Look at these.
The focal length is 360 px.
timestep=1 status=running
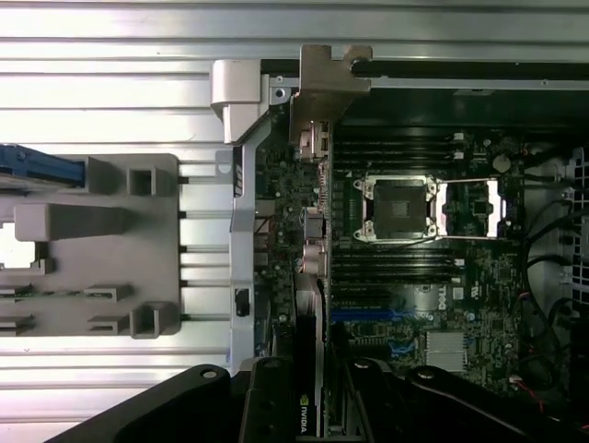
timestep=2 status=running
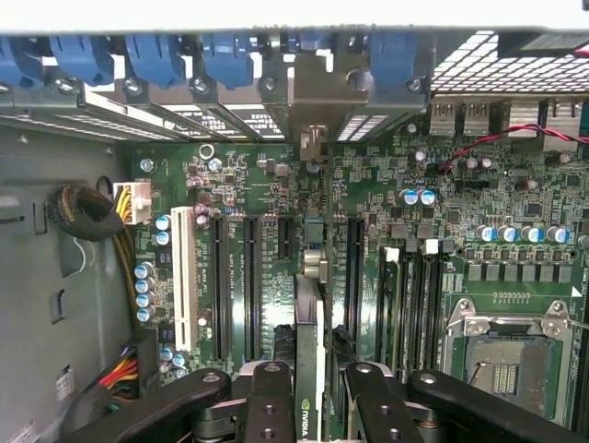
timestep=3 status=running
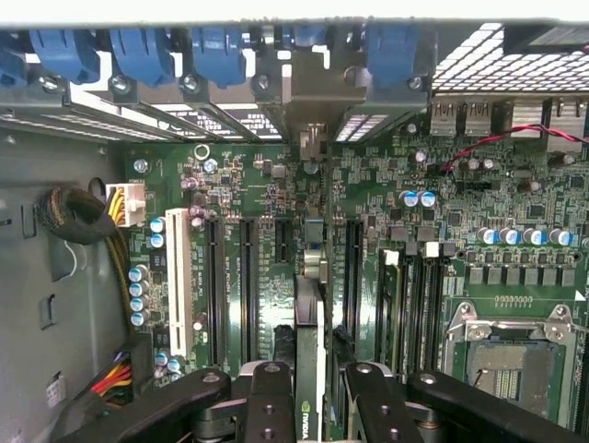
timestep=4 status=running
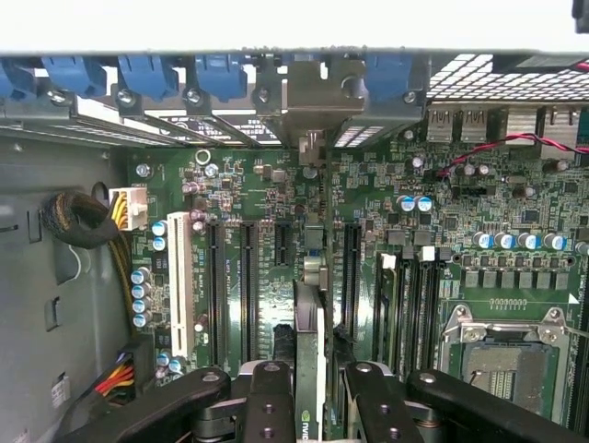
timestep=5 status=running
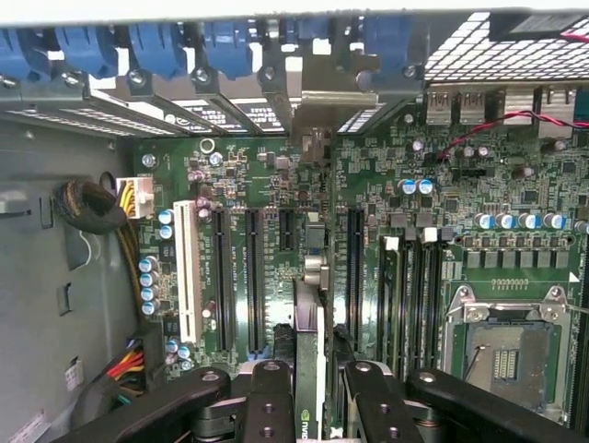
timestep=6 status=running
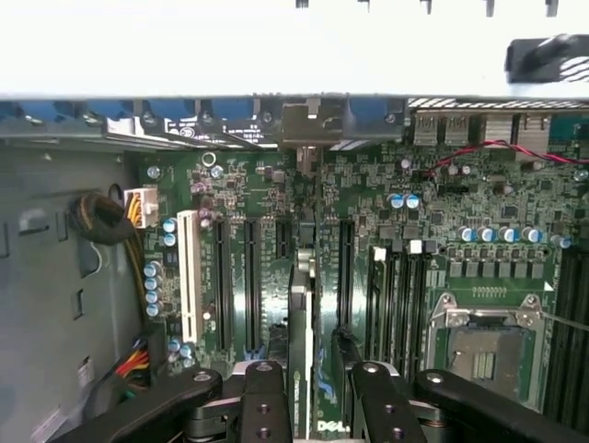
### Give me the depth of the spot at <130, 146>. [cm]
approximately 18.6cm

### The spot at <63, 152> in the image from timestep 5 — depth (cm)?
approximately 17.0cm

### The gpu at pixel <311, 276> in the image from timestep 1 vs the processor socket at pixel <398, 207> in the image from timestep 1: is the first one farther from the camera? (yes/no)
no

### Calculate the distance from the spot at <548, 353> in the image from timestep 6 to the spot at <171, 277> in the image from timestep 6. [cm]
approximately 26.0cm

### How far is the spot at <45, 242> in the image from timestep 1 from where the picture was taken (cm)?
approximately 40.8cm

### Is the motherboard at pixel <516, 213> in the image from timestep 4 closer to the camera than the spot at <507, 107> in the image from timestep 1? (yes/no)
yes

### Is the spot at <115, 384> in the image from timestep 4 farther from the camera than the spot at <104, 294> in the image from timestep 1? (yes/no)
no

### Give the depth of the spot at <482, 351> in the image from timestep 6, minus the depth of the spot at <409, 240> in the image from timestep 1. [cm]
-16.0cm

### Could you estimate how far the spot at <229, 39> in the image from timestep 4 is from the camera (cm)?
approximately 6.1cm

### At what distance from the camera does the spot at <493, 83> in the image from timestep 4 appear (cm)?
approximately 13.9cm

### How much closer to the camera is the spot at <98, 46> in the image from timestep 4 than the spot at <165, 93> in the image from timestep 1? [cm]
35.2cm

